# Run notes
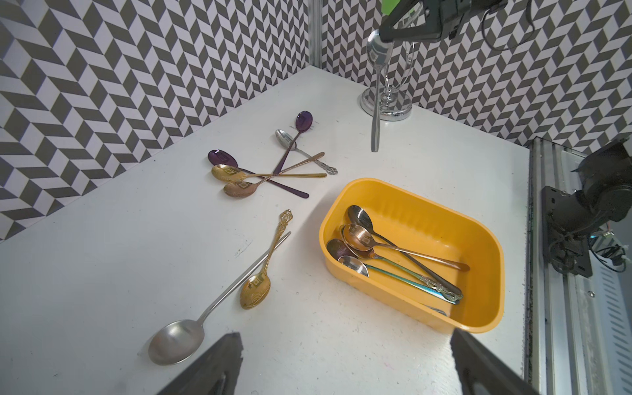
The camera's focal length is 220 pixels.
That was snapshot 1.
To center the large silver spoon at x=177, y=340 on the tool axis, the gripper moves 0.190 m left and 0.167 m down.
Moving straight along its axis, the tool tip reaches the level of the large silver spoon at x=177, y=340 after 0.111 m.
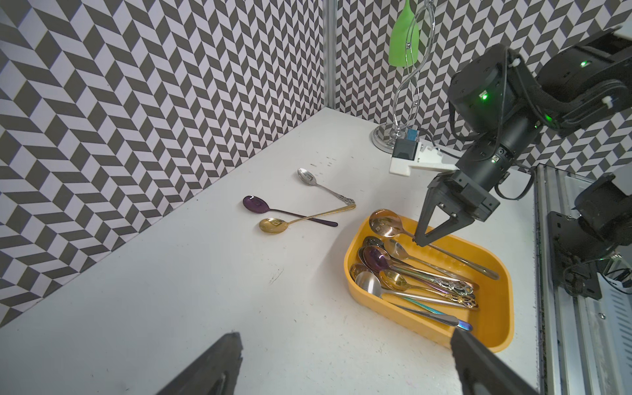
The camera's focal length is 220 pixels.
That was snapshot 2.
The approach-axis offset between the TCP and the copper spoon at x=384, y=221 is 0.293 m.
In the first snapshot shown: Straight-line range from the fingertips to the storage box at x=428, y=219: 0.313 m.
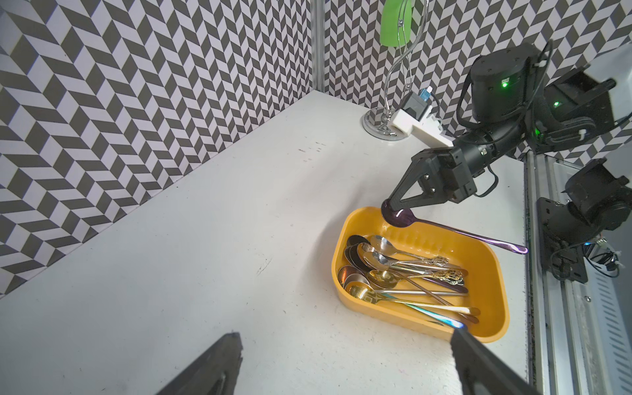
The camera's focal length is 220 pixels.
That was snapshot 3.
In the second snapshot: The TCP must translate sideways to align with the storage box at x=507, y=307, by 0.246 m right.
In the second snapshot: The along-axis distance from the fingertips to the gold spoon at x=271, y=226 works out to 0.321 m.
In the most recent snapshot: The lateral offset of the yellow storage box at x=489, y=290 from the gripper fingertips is 0.233 m right.
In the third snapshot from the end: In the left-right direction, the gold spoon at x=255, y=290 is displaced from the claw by 0.103 m left.
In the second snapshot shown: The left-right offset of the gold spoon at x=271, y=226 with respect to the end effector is 0.118 m left.
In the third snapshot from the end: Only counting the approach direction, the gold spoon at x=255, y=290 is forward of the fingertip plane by 0.156 m.
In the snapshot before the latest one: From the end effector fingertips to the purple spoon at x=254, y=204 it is 0.428 m.
